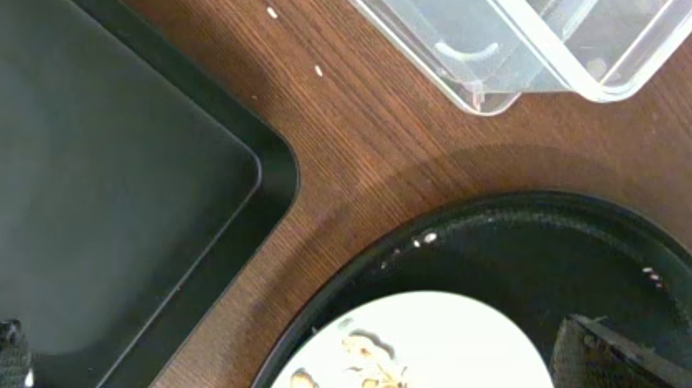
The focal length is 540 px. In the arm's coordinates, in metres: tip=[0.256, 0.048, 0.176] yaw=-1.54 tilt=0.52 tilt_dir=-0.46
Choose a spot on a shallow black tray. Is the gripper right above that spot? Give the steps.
Shallow black tray: pixel (20, 171)
Where the gripper would land: (199, 221)
Gap right in the image: about -0.083 m
Gap up in the image: about 0.025 m
Image right, in the arm's axes = (cos(yaw), sin(yaw)) = (cos(-1.54), sin(-1.54)) = (0.031, -1.000)
Image up, in the arm's axes = (-sin(yaw), cos(yaw)) = (1.000, 0.031)
Move = gap right * image right + gap up * image up = -0.083 * (0.031, -1.000) + 0.025 * (1.000, 0.031) = (0.022, 0.084) m
New position = tip + move = (0.256, 0.048) + (0.022, 0.084) = (0.278, 0.132) m
Length of the move = sqrt(0.022^2 + 0.084^2) = 0.087 m
Lined up (within 0.02 m)? 0.087 >= 0.02, so no
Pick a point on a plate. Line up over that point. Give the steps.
Plate: pixel (458, 357)
Where the gripper would land: (199, 221)
Gap right in the image: about 0.150 m
Gap up in the image: about -0.082 m
Image right, in the arm's axes = (cos(yaw), sin(yaw)) = (cos(-1.54), sin(-1.54)) = (0.031, -1.000)
Image up, in the arm's axes = (-sin(yaw), cos(yaw)) = (1.000, 0.031)
Move = gap right * image right + gap up * image up = 0.150 * (0.031, -1.000) + (-0.082) * (1.000, 0.031) = (-0.077, -0.153) m
New position = tip + move = (0.256, 0.048) + (-0.077, -0.153) = (0.179, -0.105) m
Length of the move = sqrt((-0.077)^2 + (-0.153)^2) = 0.171 m
Lined up before the move (within 0.02 m)? 0.171 >= 0.02, so no
